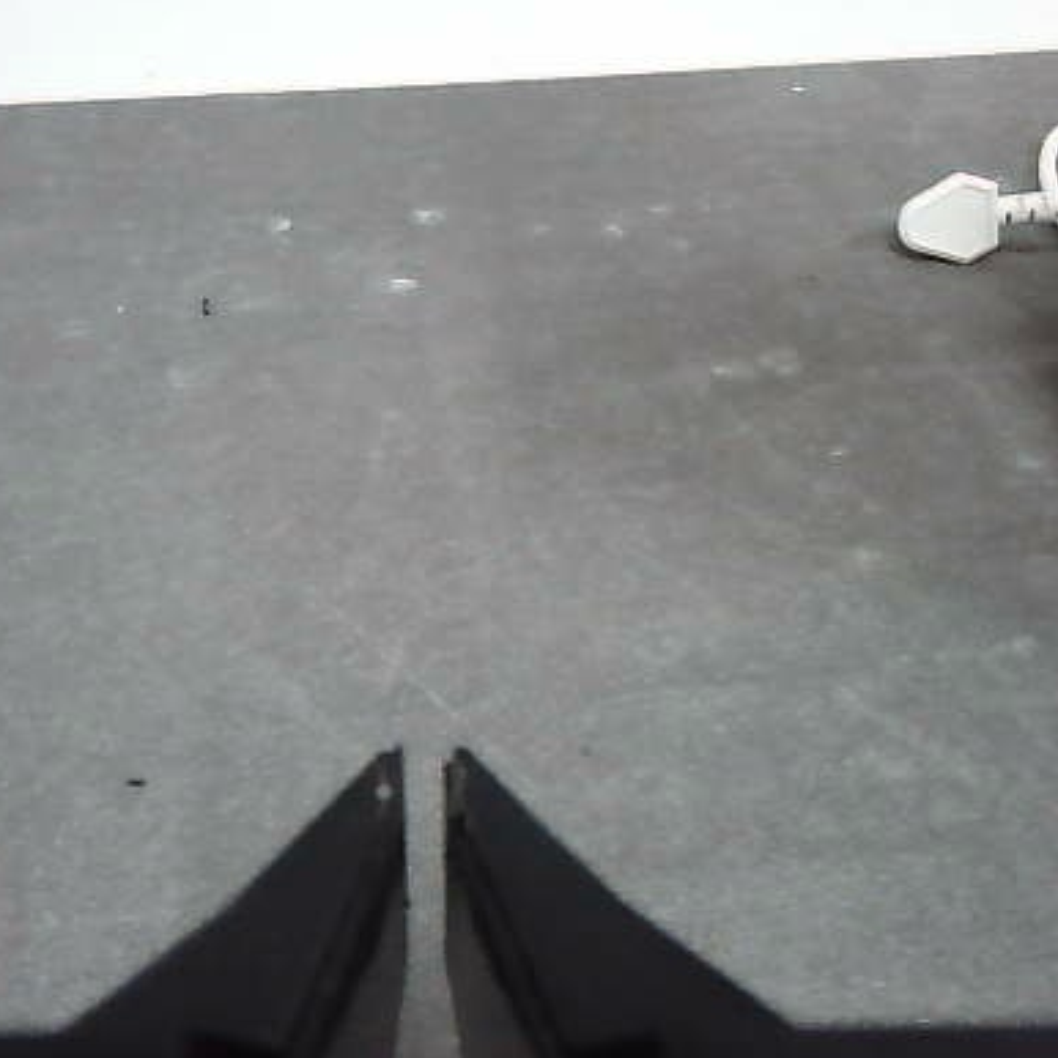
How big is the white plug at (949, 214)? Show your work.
Actual size ≈ 3.4 cm
Edges: (949, 176), (949, 261)
Size in pixels = 261 - 176 = 85 px
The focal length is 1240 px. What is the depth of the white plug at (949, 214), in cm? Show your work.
Distance = focal length × actual size / size in pixels = 1240 × 3.4 / 85 = 49.6 cm
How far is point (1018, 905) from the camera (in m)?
0.247
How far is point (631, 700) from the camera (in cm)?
29.6
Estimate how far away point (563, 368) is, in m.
0.430
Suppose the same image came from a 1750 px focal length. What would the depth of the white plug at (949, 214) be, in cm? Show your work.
Distance = focal length × actual size / size in pixels = 1750 × 3.4 / 85 = 70.0 cm
